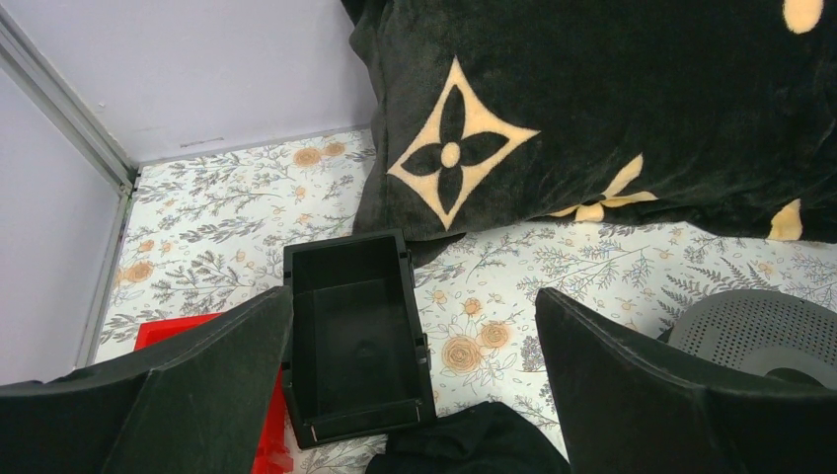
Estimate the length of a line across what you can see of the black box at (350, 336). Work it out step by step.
Real size ~ 18.3 cm
Edges: (335, 238), (366, 435)
Size in the image = sqrt((366 - 335)**2 + (435 - 238)**2) = 199 px
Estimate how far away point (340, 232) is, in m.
0.524
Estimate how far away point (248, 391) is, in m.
0.112
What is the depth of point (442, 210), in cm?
44.6
